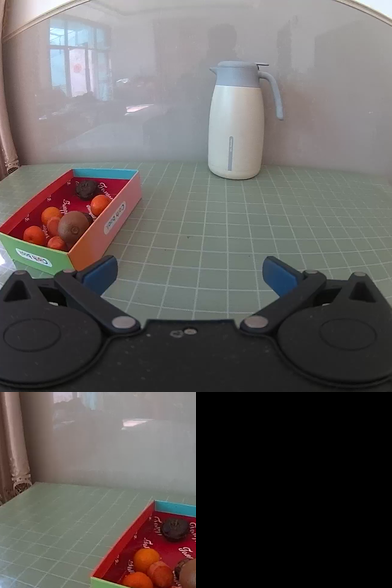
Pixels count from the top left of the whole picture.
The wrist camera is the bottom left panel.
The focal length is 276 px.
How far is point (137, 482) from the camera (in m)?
0.707
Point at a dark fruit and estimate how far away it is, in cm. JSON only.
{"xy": [175, 528], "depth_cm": 45.0}
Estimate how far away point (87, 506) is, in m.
0.599
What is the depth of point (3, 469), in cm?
74.6
